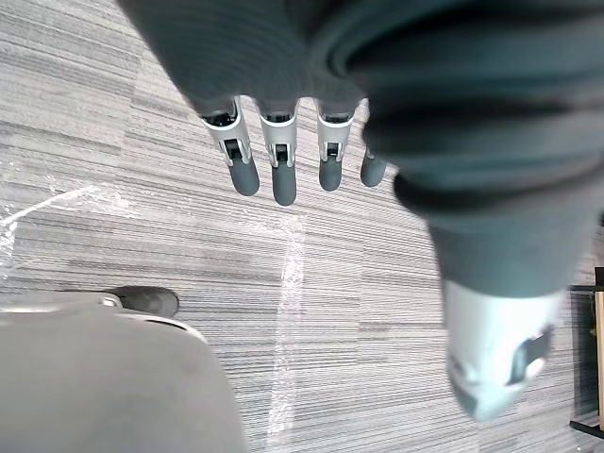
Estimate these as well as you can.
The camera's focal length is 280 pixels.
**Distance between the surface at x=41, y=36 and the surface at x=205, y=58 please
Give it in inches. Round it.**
~25 inches

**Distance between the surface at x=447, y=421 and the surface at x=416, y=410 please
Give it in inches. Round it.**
~5 inches

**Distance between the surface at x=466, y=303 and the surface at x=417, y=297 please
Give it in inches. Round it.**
~30 inches

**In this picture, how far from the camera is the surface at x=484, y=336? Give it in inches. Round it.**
~3 inches

